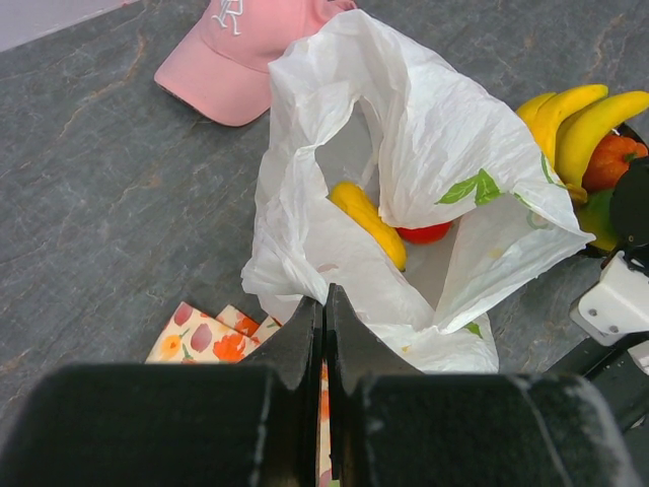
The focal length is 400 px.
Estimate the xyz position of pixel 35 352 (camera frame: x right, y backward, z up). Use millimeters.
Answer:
(-306, -408, -112)

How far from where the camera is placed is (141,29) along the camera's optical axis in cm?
54.0

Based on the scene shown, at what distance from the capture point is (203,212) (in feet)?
1.541

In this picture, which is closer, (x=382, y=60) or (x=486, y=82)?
(x=382, y=60)

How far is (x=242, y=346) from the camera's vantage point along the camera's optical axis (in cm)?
40.5

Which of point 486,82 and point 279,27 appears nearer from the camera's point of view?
point 279,27

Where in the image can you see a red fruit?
(426,233)

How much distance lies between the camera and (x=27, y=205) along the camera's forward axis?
1.492 feet

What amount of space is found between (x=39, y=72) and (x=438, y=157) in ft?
1.717

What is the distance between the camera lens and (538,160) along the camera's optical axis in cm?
29.5

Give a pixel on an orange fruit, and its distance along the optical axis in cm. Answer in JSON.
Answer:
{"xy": [614, 162], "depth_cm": 47.1}

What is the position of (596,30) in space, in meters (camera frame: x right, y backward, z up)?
(0.417, -0.616, 0.334)

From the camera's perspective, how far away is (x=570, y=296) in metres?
0.478

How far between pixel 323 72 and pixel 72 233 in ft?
1.113

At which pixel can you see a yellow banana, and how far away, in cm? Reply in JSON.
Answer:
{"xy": [370, 218], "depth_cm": 41.6}

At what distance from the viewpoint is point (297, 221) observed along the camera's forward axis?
14.8 centimetres

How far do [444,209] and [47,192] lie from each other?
44.8 centimetres

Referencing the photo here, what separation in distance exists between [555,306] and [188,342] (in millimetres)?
420

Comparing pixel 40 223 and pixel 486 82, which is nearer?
pixel 40 223

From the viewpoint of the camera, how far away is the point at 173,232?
1.507 feet
